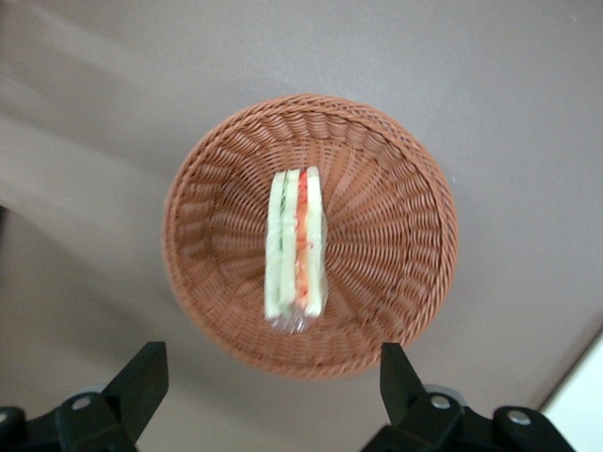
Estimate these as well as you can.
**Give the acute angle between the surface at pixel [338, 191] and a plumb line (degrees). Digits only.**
80

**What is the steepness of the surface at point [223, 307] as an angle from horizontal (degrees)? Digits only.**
49

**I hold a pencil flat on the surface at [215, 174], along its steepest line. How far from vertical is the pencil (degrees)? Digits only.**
29

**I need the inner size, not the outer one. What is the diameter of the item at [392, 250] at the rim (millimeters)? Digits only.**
274

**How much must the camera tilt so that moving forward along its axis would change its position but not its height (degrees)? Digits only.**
75

